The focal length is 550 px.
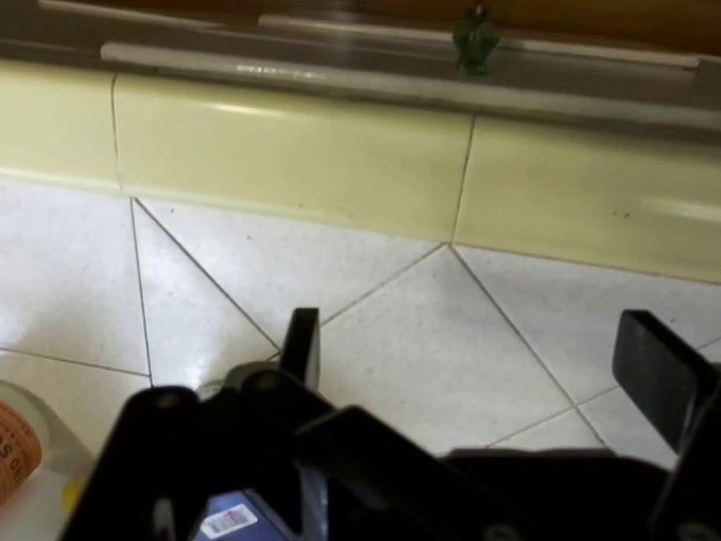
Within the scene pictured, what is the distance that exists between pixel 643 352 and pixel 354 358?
163 millimetres

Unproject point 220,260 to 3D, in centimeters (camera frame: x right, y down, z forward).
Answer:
(-6.9, -0.5, 27.2)

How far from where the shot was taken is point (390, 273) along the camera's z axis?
0.854ft

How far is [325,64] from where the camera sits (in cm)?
23.8

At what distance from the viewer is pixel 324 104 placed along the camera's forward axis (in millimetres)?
228

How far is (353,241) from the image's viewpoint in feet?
0.84

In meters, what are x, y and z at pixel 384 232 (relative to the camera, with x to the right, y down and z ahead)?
(0.011, -0.017, 0.247)

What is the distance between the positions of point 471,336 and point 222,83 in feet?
0.53

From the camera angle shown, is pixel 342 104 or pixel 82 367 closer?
pixel 342 104

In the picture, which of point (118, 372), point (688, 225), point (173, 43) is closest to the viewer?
point (688, 225)

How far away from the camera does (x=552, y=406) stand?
0.915 feet

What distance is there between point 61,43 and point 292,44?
10.6 cm

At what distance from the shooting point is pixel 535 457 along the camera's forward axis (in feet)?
0.31

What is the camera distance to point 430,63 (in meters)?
0.24

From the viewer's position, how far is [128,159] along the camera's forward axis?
0.25 meters

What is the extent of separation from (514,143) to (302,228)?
10.0 centimetres

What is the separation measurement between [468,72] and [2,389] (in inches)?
12.52

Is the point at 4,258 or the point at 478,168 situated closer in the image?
the point at 478,168

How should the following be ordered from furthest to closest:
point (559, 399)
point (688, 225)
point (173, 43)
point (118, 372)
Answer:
point (118, 372) → point (559, 399) → point (173, 43) → point (688, 225)

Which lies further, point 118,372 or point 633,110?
point 118,372

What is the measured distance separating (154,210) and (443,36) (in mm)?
159

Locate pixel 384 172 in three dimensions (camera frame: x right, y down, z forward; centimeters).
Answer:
(1.0, -4.2, 23.4)

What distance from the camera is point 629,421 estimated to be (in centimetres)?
27.6
